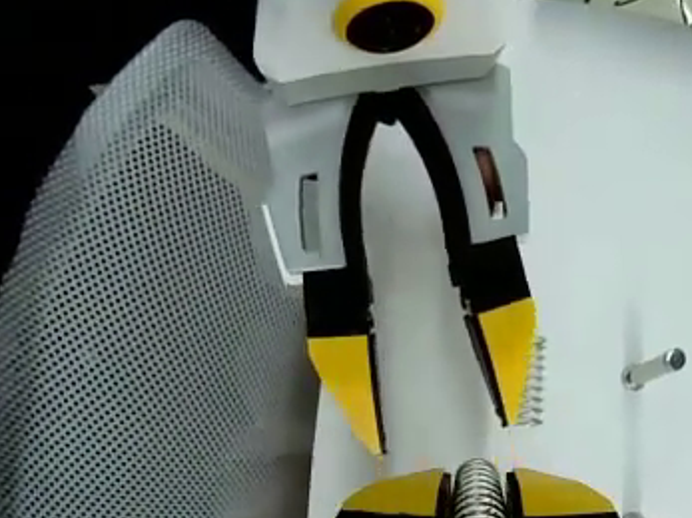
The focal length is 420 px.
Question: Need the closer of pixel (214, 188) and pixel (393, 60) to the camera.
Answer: Pixel (393, 60).

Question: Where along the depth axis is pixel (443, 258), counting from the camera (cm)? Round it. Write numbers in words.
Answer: Twenty-seven centimetres.

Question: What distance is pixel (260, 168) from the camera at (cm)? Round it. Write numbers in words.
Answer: Twenty-six centimetres.

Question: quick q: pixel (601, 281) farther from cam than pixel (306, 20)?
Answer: Yes.

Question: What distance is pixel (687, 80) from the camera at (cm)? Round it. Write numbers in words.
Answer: Twenty-nine centimetres.

